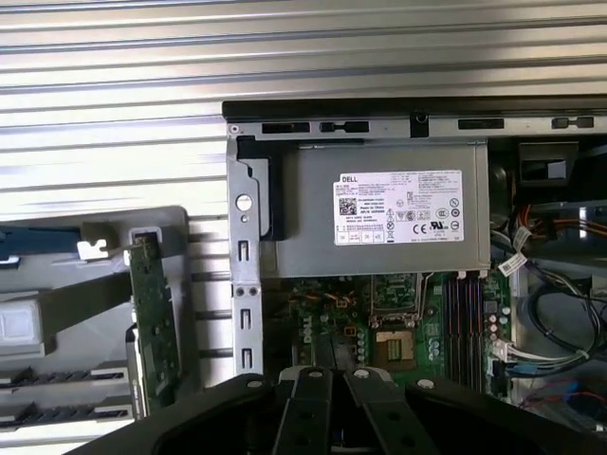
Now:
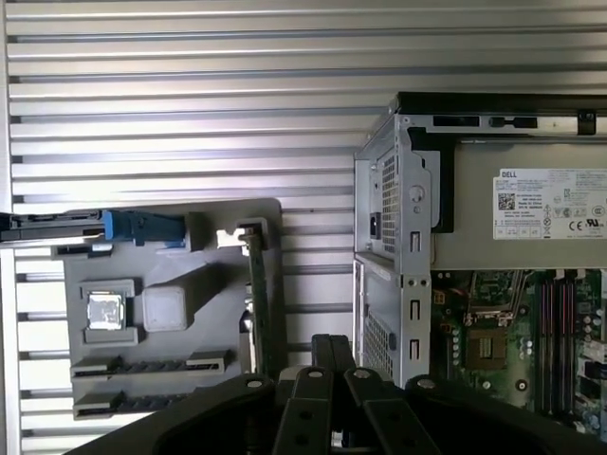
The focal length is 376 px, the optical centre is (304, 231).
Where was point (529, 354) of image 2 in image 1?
[438, 354]
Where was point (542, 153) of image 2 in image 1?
[383, 156]
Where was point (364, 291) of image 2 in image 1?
hidden
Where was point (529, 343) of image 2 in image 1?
[437, 344]
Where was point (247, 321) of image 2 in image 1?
[134, 330]
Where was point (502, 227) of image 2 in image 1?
[344, 232]
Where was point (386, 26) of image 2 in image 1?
[285, 30]
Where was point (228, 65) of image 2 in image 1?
[129, 75]
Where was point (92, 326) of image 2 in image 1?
out of view
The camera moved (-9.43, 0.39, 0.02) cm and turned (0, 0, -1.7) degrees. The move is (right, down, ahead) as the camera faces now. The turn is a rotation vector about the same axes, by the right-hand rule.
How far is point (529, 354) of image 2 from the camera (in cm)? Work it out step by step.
In image 1: (438, 354)
Lens distortion: small
Without the rotation = (438, 354) rotated by (0, 0, 1.7) degrees = (434, 358)
Disparity in x = 434 - 529 = -95 px
Pixels from centre = 434 - 304 = 130 px
Depth = (focal length * move right - pixels from centre * move ahead) / disparity = (376 * (-9.43) - 130 * 0.02) / (-95) = (-3545.68 - 2.6) / (-95) = -3548.28 / (-95) = 37.4 cm
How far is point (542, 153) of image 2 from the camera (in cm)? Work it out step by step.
In image 1: (383, 156)
Lens distortion: small
Without the rotation = (383, 156) rotated by (0, 0, 1.7) degrees = (385, 158)
Disparity in x = 385 - 542 = -157 px
Pixels from centre = 385 - 304 = 81 px
Depth = (focal length * move right - pixels from centre * move ahead) / disparity = (376 * (-9.43) - 81 * 0.02) / (-157) = (-3545.68 - 1.62) / (-157) = -3547.3 / (-157) = 22.6 cm
